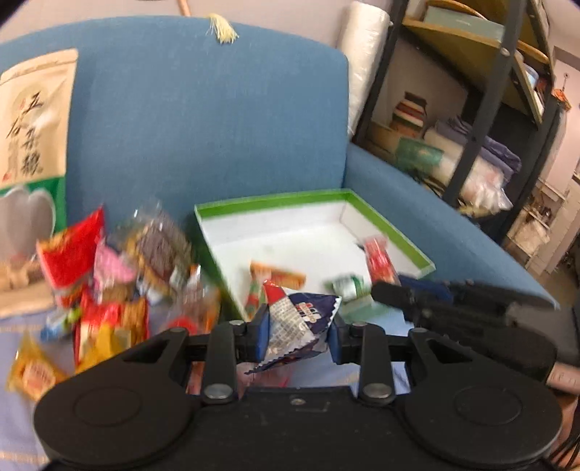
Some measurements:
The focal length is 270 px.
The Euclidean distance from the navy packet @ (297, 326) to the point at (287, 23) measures 20 inches.
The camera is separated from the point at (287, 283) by 13 inches.
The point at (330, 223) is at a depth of 20 inches.
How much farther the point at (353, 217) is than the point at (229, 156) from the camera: 5 inches.
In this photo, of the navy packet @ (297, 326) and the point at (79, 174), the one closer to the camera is the navy packet @ (297, 326).
